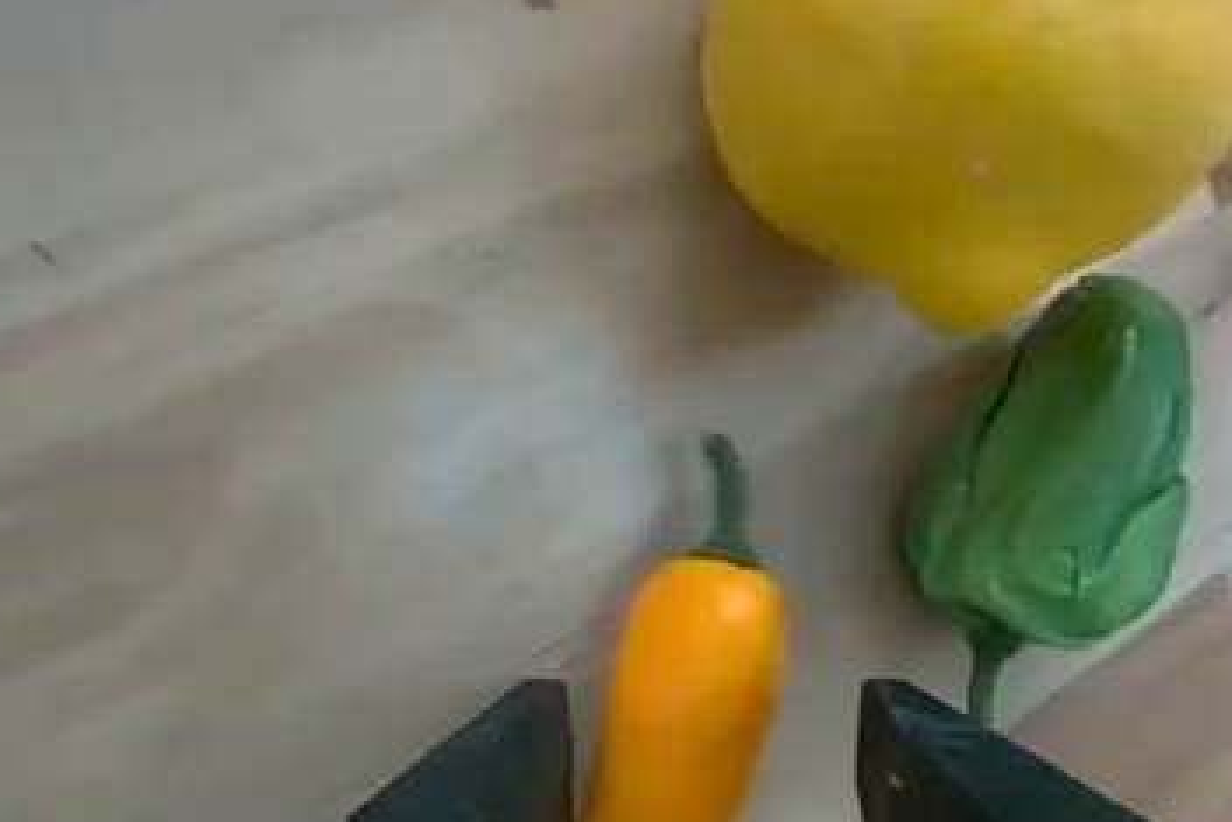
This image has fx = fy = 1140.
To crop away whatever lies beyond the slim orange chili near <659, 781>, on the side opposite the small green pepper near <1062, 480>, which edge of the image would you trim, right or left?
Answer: left
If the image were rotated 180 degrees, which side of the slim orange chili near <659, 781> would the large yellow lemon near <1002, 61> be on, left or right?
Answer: left
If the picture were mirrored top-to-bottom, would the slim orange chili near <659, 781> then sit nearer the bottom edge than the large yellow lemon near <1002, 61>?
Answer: no
